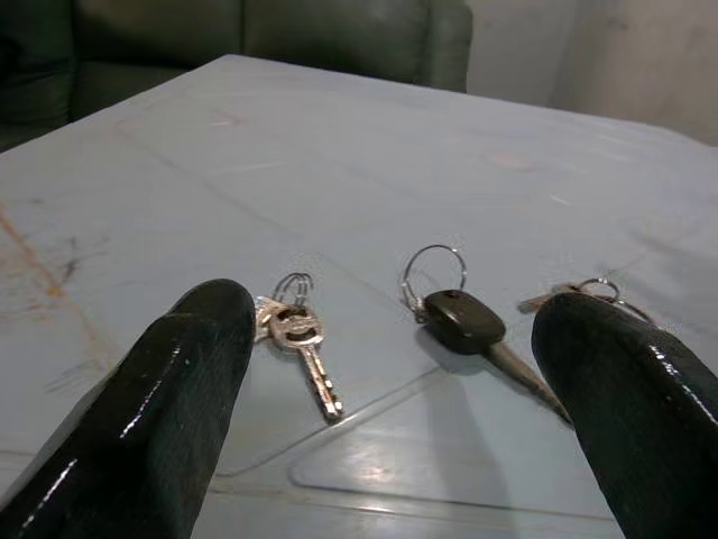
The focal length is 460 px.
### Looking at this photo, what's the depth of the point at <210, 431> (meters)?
It's about 0.077 m away.

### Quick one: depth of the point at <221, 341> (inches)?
Around 3.2 in.

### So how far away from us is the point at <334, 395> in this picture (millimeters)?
150 mm, roughly.

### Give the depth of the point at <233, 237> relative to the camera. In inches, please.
Maybe 9.0 in.

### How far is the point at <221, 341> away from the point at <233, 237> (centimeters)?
Approximately 15.6 cm.

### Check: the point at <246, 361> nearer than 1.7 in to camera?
no

